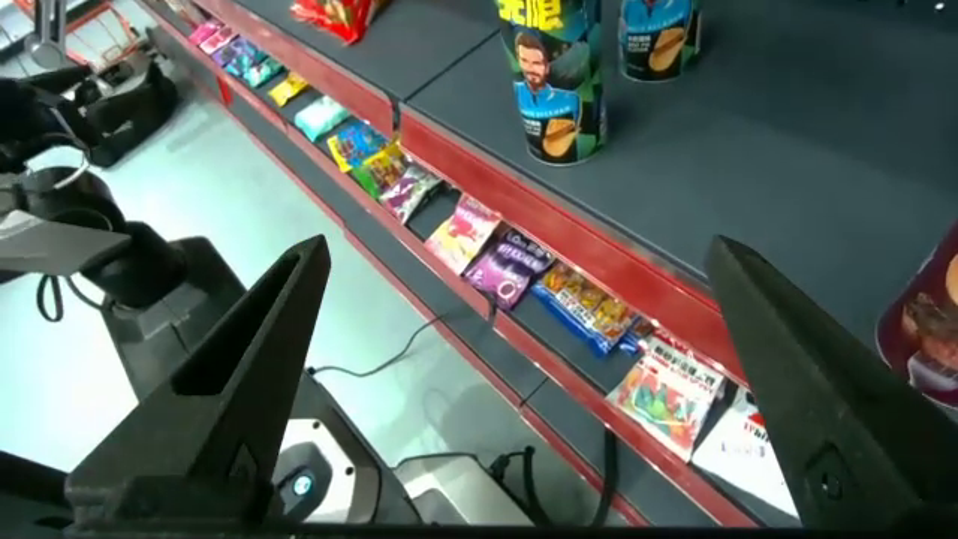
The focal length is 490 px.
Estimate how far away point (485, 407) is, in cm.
125.8
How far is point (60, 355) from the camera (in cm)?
179.4
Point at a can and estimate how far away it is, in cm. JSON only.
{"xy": [550, 27], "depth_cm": 28.1}
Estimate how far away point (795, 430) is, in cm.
8.5
